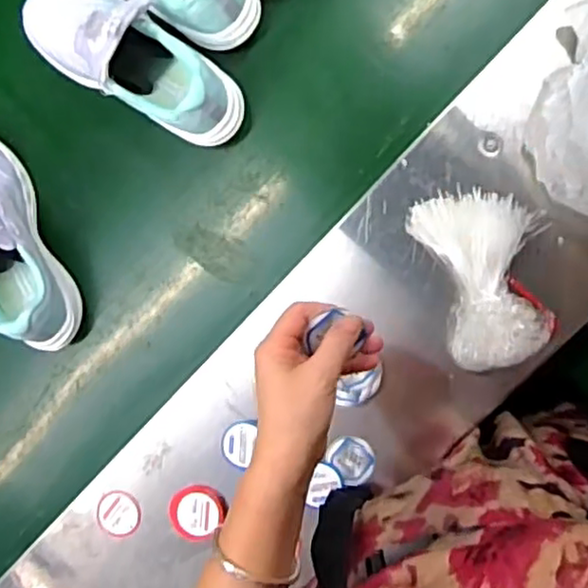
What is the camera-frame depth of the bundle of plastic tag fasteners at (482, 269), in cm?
63.9
